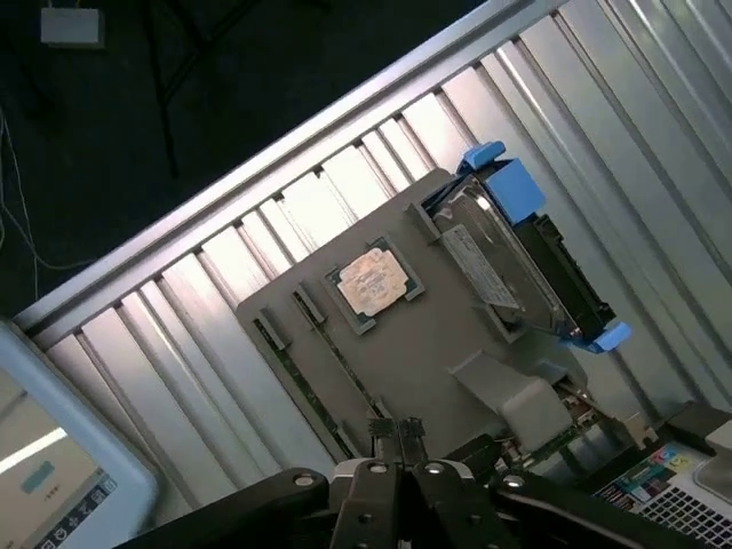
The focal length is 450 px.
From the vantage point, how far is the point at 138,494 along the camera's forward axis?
332 mm

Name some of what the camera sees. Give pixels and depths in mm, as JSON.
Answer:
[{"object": "ram sticks", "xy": [334, 358], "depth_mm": 361}, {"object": "square silver processor chip", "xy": [371, 284], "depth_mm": 350}]

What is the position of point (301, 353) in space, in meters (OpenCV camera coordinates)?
(-0.051, 0.059, 0.363)

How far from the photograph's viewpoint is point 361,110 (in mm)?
375

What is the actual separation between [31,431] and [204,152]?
3.183 feet

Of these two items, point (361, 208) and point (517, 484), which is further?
point (361, 208)

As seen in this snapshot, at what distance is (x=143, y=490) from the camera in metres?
0.333

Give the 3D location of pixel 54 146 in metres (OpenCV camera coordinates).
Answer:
(-0.835, -0.359, 1.198)

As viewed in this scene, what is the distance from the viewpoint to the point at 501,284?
273mm

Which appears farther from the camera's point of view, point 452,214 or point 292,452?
point 292,452

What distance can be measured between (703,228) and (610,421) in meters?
0.217

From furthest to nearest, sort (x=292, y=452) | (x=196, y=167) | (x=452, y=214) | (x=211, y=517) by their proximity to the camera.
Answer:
(x=196, y=167) → (x=292, y=452) → (x=452, y=214) → (x=211, y=517)

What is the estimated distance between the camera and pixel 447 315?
36.3 cm

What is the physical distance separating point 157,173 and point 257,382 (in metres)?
1.004

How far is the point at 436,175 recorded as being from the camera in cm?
36.7

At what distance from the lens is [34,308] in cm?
36.8

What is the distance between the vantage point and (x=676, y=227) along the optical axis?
1.232ft

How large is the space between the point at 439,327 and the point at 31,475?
0.331 meters
